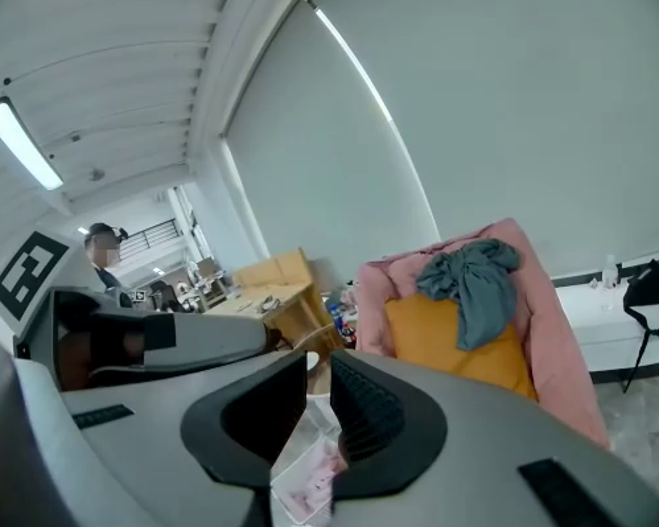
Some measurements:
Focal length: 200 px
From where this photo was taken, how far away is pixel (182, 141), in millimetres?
1963 millimetres
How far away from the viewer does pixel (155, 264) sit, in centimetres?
514.0 centimetres
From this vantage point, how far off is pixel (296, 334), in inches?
83.0 inches
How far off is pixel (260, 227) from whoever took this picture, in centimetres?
210.7 centimetres
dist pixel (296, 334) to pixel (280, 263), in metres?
0.872 metres
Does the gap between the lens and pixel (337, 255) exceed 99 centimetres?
yes
